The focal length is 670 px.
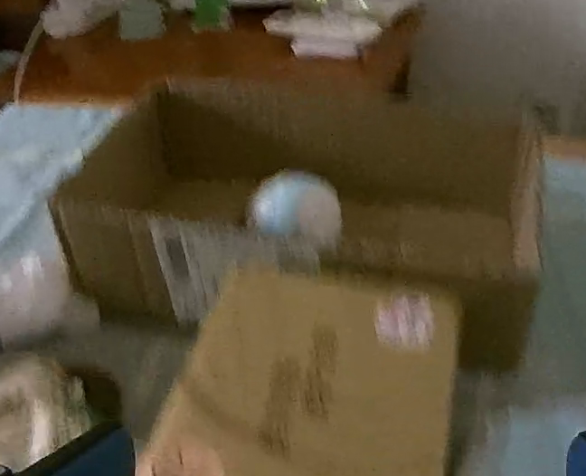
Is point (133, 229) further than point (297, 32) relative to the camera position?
No

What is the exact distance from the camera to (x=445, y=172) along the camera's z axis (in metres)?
0.379

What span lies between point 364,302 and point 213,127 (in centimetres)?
19.4

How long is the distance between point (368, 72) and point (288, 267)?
49.0 centimetres

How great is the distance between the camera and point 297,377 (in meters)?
0.224

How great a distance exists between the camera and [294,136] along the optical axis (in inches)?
15.53

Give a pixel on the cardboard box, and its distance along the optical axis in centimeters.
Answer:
(377, 164), 38.9 centimeters

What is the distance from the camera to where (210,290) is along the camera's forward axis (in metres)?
0.302

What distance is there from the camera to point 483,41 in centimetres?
95.0

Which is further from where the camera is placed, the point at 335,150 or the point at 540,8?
the point at 540,8

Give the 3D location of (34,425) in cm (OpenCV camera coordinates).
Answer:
(-10.1, 7.0, 24.0)

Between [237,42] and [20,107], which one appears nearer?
[20,107]

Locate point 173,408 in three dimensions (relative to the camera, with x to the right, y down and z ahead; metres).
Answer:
(-0.040, 0.056, 0.216)

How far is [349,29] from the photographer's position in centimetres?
75.3

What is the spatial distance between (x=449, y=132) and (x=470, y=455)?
19.4cm

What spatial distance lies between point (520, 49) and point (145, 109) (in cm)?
72.7

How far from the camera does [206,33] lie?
831mm

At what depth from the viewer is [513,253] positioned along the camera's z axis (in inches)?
13.93
